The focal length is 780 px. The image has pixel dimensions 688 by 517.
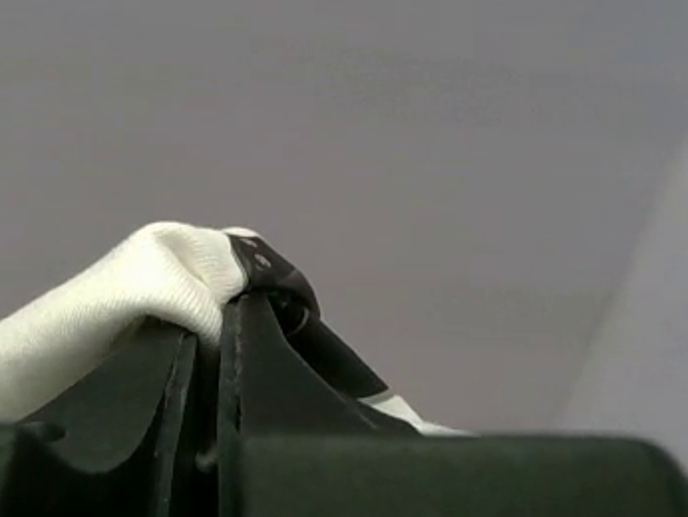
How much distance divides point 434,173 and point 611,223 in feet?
0.551

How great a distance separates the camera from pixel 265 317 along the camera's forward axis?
0.117 metres

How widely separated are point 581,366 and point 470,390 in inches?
4.04

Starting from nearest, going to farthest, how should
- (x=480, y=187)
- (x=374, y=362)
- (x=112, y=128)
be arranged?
(x=112, y=128) → (x=480, y=187) → (x=374, y=362)

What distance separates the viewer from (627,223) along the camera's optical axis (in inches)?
26.07

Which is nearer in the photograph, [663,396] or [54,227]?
[54,227]

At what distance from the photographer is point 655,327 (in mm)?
658

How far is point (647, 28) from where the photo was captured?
565 millimetres

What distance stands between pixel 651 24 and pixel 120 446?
57.8 cm

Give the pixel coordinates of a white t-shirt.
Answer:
(122,291)

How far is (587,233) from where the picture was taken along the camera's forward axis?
0.659 metres

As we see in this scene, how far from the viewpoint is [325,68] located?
0.519 meters

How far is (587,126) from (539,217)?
0.081 metres

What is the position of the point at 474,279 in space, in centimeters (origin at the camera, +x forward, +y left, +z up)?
(65.7, -10.5, -1.6)

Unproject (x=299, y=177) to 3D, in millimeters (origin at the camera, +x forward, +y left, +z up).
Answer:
(561, 33, 58)

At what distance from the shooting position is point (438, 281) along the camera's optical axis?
648mm

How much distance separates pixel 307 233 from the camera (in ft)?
1.938
